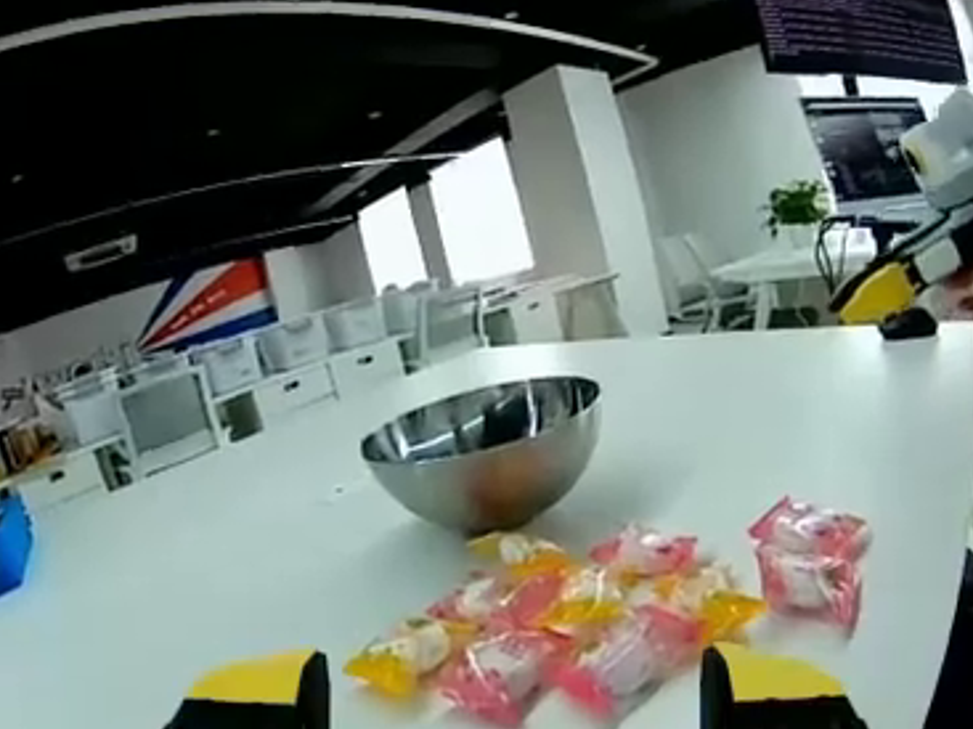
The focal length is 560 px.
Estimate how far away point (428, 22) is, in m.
3.11
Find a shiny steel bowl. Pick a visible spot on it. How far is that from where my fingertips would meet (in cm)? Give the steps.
Where the fingertips would meet: at (500, 603), depth ≈ 12.4 cm
Shiny steel bowl: at (475, 459), depth ≈ 36.0 cm
Forward = object depth - fingertip depth = 36.0 - 12.4 = 23.6 cm
Right of the fingertips ≈ -2.0 cm
Down from the fingertips ≈ -0.4 cm
Straight-line distance = √(forward² + right² + down²) = √(23.6² + (-2.0)² + (-0.4)²) = 23.7 cm
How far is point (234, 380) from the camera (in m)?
2.27
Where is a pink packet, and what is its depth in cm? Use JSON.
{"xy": [794, 526], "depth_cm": 29.7}
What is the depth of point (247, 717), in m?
0.07
